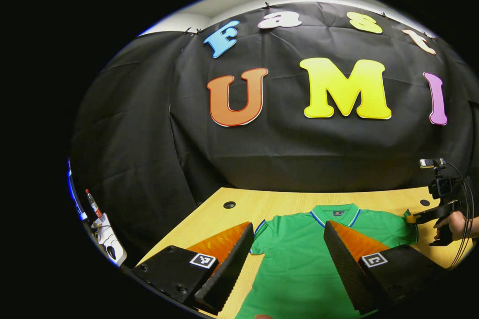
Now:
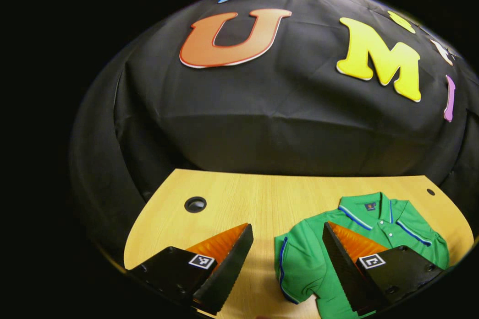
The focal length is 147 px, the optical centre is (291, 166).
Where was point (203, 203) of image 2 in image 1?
[233, 205]
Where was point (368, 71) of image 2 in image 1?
[329, 109]
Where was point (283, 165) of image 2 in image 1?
[284, 185]
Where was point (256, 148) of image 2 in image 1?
[266, 175]
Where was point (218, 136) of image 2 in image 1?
[244, 168]
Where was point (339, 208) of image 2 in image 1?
[310, 212]
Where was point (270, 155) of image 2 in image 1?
[275, 179]
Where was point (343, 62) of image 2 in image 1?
[308, 108]
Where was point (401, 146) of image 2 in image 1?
[382, 163]
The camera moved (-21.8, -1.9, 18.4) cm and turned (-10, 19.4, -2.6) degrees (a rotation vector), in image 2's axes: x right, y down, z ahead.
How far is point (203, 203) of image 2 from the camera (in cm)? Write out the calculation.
Same point in image 1: (233, 205)
Lens distortion: too large to triangulate
Estimated depth ≈ 27.3 cm
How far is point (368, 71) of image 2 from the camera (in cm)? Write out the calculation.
Same point in image 1: (329, 109)
Lens distortion: too large to triangulate
Estimated depth ≈ 27.7 cm
